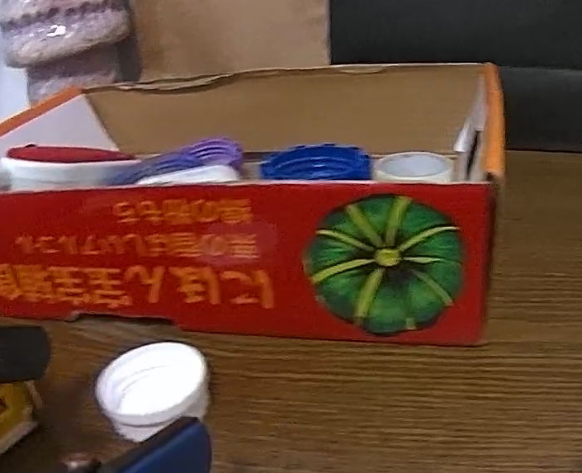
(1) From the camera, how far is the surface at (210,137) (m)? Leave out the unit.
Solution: 0.477
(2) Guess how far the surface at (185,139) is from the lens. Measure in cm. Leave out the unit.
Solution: 48.3
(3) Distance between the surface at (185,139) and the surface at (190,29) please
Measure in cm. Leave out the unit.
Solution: 12.0
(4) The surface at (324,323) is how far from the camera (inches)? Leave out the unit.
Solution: 9.6
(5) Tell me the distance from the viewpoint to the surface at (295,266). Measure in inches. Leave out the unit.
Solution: 9.2
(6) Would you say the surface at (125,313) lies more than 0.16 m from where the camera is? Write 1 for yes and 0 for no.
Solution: 1
